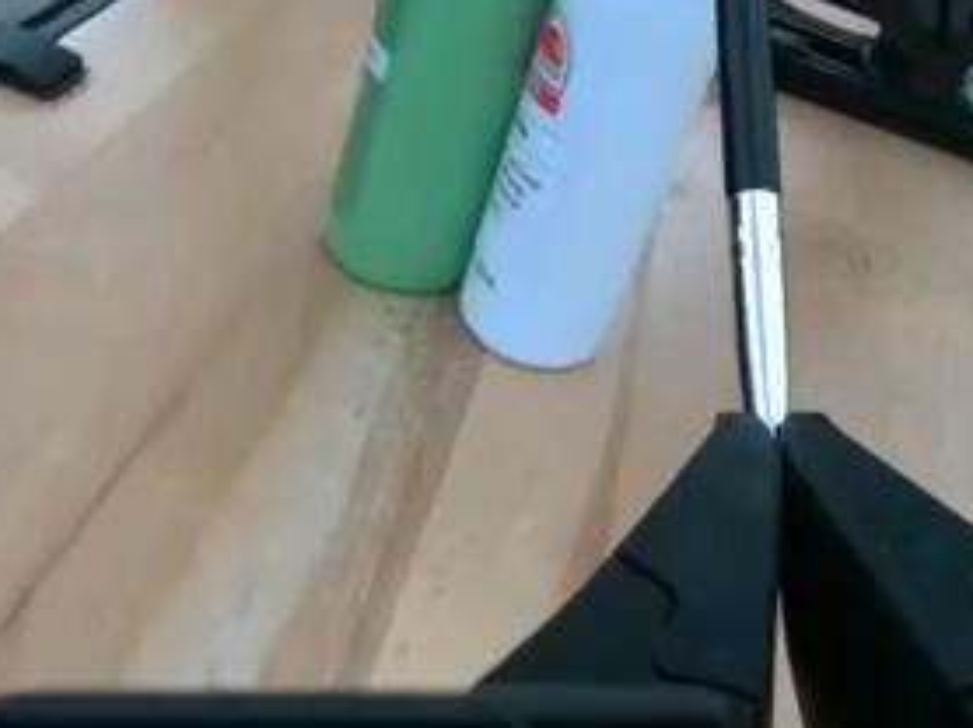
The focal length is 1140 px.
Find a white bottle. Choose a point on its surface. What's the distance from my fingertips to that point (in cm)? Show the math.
Where the fingertips would meet: pixel (765, 456), depth ≈ 10.9 cm
White bottle: pixel (624, 50), depth ≈ 29.0 cm
Forward = object depth - fingertip depth = 29.0 - 10.9 = 18.1 cm
Right of the fingertips ≈ -1.9 cm
Down from the fingertips ≈ -7.3 cm
Distance = √(forward² + right² + down²) = √(18.1² + (-1.9)² + (-7.3)²) = 19.6 cm
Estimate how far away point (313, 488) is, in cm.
28.2
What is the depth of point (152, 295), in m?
0.316
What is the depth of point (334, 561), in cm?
26.5
